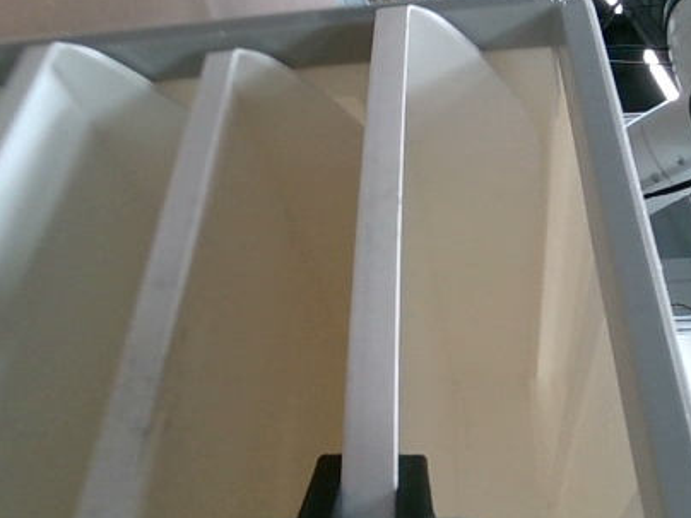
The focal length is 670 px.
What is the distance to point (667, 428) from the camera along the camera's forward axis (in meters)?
0.142

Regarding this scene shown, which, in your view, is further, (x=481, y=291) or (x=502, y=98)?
(x=481, y=291)

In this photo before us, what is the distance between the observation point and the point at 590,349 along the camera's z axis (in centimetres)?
22.4

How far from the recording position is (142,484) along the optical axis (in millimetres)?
166

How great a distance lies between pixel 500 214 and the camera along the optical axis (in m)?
0.292

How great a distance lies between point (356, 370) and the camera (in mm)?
154

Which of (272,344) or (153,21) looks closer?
(272,344)

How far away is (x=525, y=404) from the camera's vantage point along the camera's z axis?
41.4cm

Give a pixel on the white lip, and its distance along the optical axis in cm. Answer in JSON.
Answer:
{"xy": [377, 252], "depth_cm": 17.2}

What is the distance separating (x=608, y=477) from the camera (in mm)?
202

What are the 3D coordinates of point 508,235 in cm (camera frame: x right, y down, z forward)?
(7.6, -1.1, 30.1)

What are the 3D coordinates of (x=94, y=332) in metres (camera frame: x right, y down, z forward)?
(-0.095, 0.028, 0.264)

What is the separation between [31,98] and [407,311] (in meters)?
0.189

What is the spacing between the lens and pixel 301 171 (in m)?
0.274

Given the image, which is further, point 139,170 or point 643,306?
point 139,170

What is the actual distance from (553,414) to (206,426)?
246 mm

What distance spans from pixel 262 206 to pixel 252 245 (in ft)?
0.066

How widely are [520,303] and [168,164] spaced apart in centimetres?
18.5
